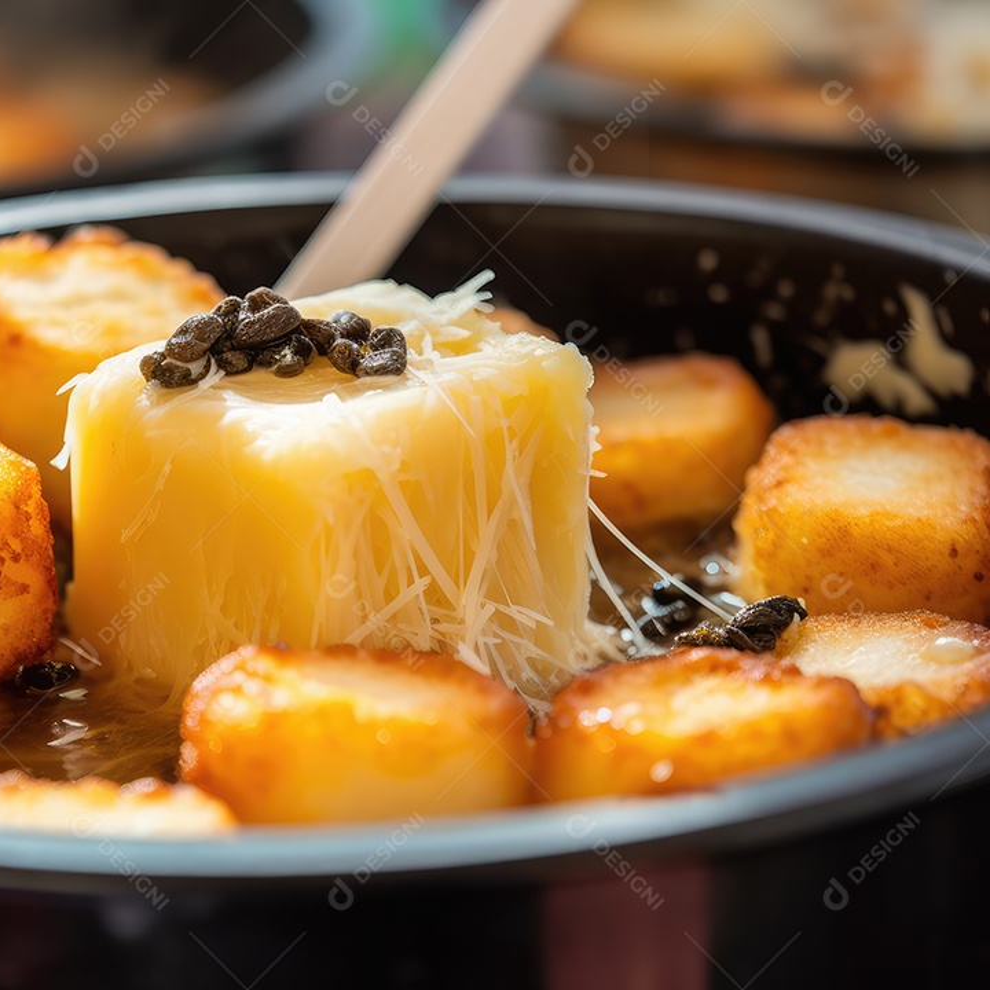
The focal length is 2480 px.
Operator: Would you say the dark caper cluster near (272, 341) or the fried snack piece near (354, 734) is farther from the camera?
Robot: Farther: the dark caper cluster
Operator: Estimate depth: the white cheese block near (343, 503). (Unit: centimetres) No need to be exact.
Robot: It's about 29 centimetres away.
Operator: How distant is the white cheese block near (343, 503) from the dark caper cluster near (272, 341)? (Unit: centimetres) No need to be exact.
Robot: 3 centimetres or so.
